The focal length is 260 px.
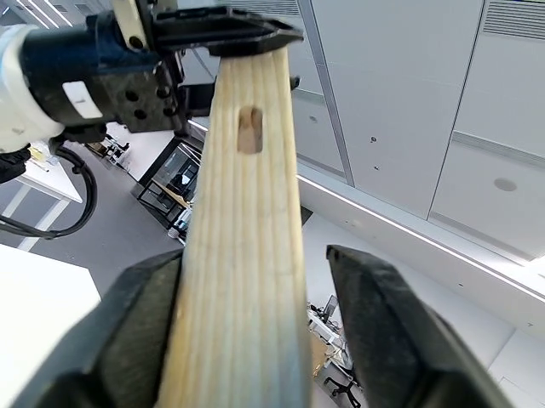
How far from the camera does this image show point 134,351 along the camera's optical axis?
0.061 meters

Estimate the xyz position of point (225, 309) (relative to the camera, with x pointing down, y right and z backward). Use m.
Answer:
(0.026, -0.014, -0.080)

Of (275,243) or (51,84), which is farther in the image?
(51,84)

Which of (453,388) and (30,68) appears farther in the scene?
(30,68)

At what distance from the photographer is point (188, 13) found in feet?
0.478

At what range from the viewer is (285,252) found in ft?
0.290

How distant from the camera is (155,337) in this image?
7.2cm

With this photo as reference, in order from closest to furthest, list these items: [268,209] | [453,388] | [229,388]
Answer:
[453,388], [229,388], [268,209]

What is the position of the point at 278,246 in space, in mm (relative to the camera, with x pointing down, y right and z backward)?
(8, 3, -90)

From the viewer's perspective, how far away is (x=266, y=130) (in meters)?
0.121

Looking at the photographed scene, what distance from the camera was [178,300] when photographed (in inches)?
3.24

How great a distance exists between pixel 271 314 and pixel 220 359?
0.019 metres

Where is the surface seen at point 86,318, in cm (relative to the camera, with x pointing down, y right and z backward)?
(2.1, -4.1, -5.8)

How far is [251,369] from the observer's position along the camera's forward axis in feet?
0.234

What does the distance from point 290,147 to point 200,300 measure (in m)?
0.073

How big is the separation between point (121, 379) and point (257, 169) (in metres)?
0.081

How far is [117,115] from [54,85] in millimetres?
35

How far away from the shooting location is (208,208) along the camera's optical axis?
0.100 metres

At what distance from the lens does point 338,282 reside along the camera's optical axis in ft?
0.321

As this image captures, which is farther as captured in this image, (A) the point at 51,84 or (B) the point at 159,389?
(A) the point at 51,84

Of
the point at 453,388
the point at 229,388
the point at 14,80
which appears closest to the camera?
the point at 453,388

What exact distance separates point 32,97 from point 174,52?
0.291ft

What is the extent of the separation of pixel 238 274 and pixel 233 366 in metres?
0.026
